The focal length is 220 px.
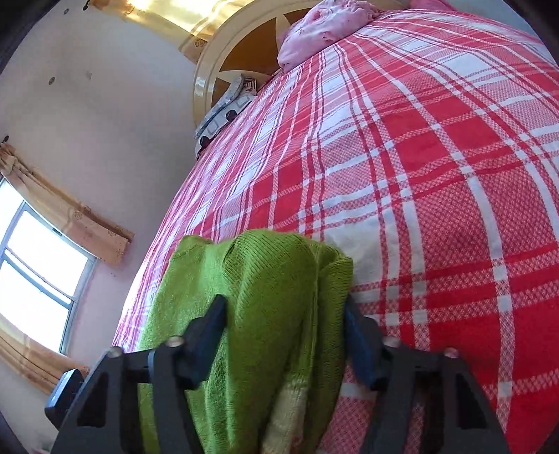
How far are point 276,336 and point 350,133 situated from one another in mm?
179

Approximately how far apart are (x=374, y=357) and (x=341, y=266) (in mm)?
50

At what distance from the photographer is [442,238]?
83 mm

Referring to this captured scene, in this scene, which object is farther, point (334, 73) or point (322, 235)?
point (334, 73)

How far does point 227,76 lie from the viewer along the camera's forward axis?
1262mm

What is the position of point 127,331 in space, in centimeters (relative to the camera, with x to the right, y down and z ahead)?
(-51.1, 34.0, 53.5)

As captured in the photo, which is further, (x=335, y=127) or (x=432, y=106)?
(x=335, y=127)

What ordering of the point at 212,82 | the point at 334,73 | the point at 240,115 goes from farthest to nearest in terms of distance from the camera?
the point at 212,82 > the point at 240,115 > the point at 334,73

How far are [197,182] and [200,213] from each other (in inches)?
14.28

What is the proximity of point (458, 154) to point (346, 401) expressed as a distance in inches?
5.74

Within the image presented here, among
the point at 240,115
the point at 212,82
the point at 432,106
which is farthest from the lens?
the point at 212,82

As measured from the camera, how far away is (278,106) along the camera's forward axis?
481mm

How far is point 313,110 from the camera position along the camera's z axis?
0.29 m

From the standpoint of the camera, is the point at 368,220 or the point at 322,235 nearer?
the point at 368,220

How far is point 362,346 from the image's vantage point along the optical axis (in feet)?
0.23

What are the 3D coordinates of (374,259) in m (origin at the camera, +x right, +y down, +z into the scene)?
(0.051, 0.017, 0.108)

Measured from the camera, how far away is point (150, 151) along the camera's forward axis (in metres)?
1.86

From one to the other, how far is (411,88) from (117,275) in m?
1.95

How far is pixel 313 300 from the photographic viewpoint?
0.10 metres

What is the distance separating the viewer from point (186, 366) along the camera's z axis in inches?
2.44

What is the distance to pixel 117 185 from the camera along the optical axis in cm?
154.1

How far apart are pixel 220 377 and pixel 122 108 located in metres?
2.46

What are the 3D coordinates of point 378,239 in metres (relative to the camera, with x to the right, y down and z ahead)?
(0.055, 0.006, 0.113)
